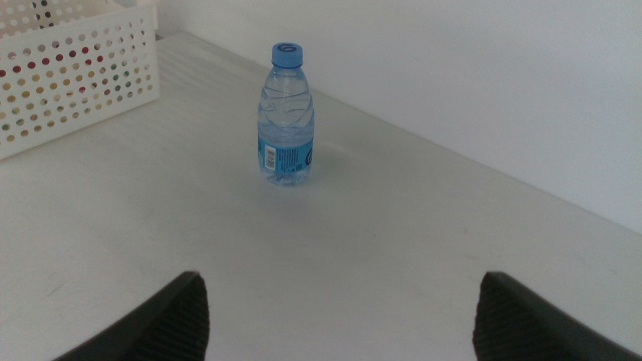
Which way should the end effector shift to line up with the bottle, left or right? Answer in JSON.
Answer: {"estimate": "left"}
What's the depth of the bottle in this frame, in mm? Answer in JSON.
Answer: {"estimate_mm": 480}
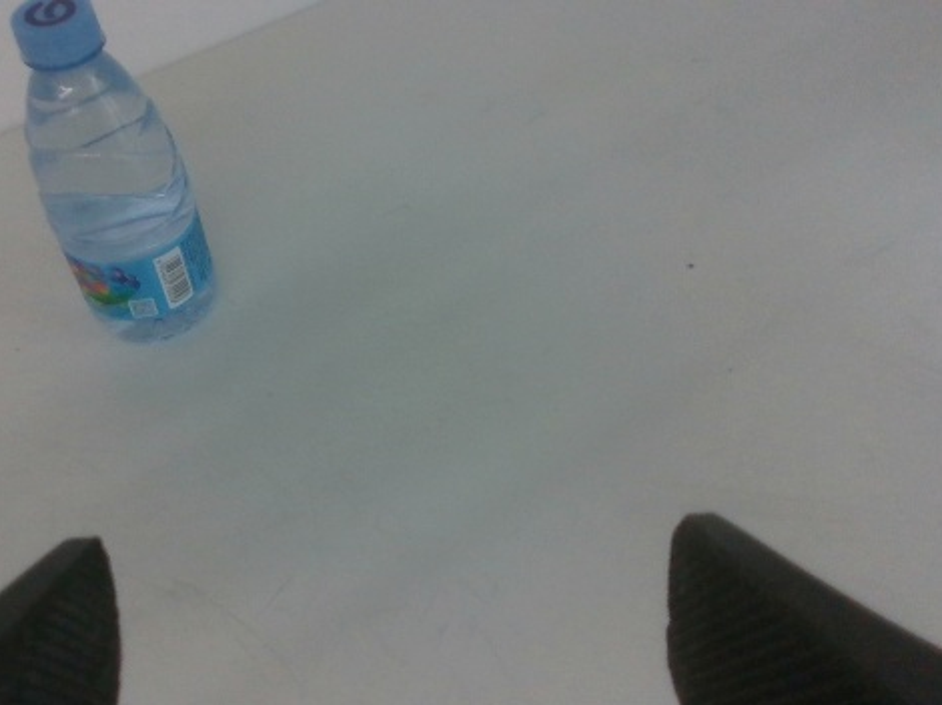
Which way should the end effector shift to line up with the bottle, left or right? Answer in JSON.
Answer: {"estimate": "left"}
What's the depth of the bottle in this frame, in mm? Answer in JSON.
Answer: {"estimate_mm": 388}
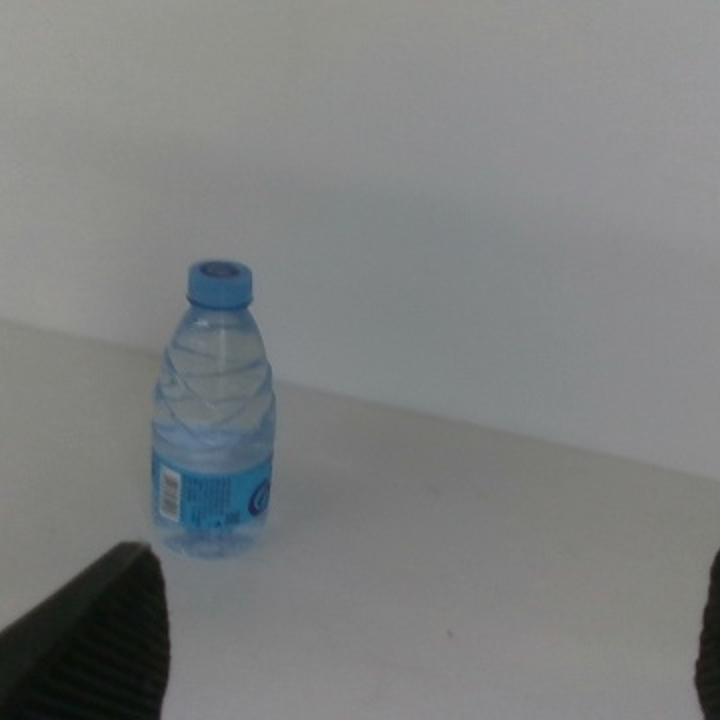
Which way should the end effector shift to line up with the bottle, left or right? Answer in JSON.
Answer: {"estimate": "left"}
What's the depth of the bottle in this frame, in mm? Answer in JSON.
Answer: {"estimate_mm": 453}
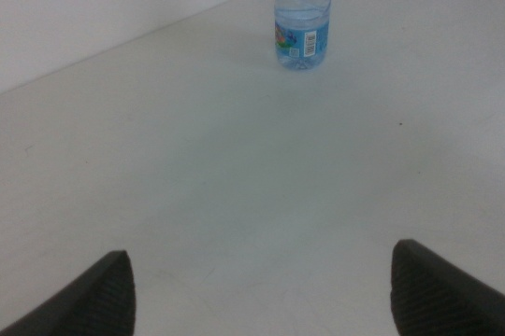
Which way should the end effector shift to line up with the bottle, left or right? Answer in JSON.
Answer: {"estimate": "right"}
What's the depth of the bottle in this frame, in mm? Answer in JSON.
Answer: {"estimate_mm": 490}
